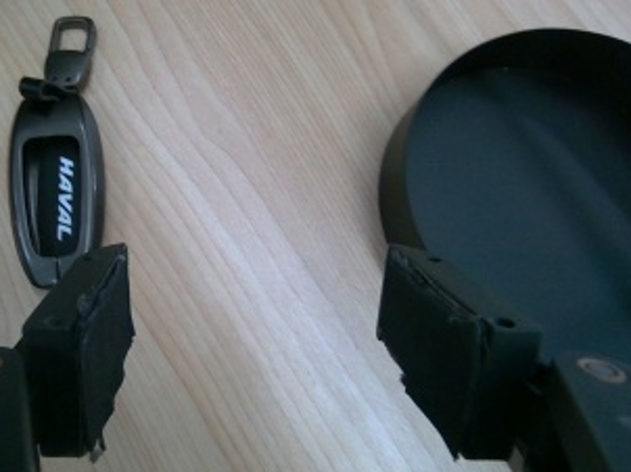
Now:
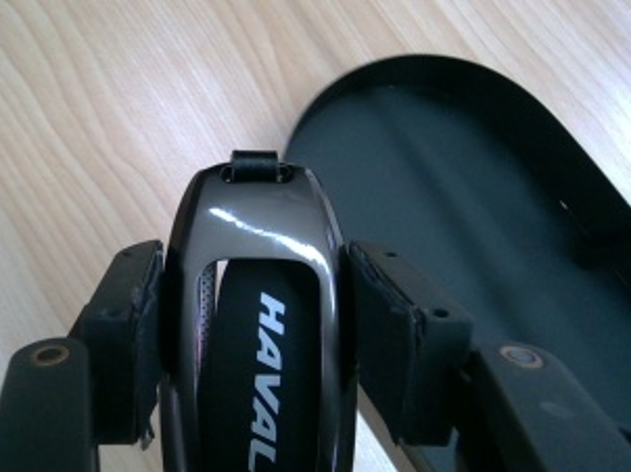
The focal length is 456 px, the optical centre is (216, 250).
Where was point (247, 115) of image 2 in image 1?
[347, 97]
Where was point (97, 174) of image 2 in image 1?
[182, 156]
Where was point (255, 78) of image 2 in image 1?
[355, 56]
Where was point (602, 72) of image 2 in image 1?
out of view
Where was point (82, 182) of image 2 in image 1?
[166, 165]
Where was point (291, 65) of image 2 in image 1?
[393, 44]
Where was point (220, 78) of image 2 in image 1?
[316, 55]
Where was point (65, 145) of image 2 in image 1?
[146, 123]
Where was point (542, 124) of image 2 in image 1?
out of view
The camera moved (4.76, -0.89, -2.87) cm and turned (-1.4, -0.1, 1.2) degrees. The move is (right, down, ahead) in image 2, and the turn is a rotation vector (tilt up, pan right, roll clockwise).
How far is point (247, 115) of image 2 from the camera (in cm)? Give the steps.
Same point in image 1: (347, 97)
Lens distortion: small
Corrected for the turn = (347, 97) rotated by (1.4, 0.1, -1.2) degrees = (346, 82)
Shift in x = 346 − 247 = 99 px
Pixels from centre = 346 − 216 = 130 px
Depth = (focal length × move right − pixels from centre × move ahead) ÷ shift = (456 × 4.76 − 130 × (-2.87)) ÷ 99 = (2170.56 − (-373.1)) ÷ 99 = 2543.66 ÷ 99 = 25.7 cm
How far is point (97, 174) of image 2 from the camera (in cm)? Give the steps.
Same point in image 1: (182, 156)
Lens distortion: small
Corrected for the turn = (182, 156) rotated by (1.4, 0.1, -1.2) degrees = (181, 145)
Shift in x = 181 − 97 = 84 px
Pixels from centre = 181 − 216 = -35 px
Depth = (focal length × move right − pixels from centre × move ahead) ÷ shift = (456 × 4.76 − (-35) × (-2.87)) ÷ 84 = (2170.56 − 100.45) ÷ 84 = 2070.11 ÷ 84 = 24.6 cm
